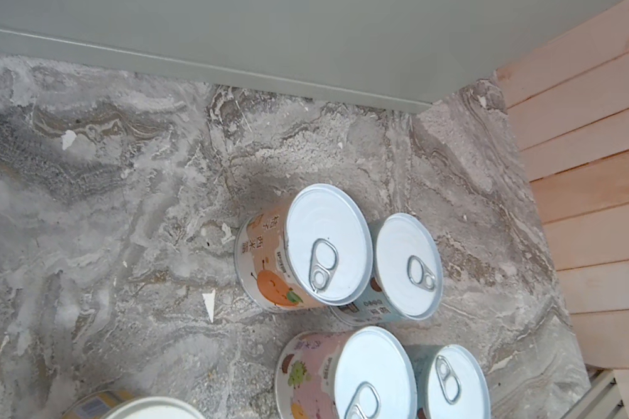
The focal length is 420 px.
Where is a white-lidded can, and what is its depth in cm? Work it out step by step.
Pixel: (304, 246)
Endpoints: (242, 286), (367, 224)
Apparent size = sqrt((367 - 242)^2 + (286 - 224)^2) = 140 px
Actual size ≈ 9.5 cm
Distance from the camera = focal length * actual size / apparent size = 420 * 9.5 / 140 = 28.5 cm
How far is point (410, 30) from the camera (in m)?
0.313
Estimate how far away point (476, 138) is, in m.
0.552
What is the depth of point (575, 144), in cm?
62.9
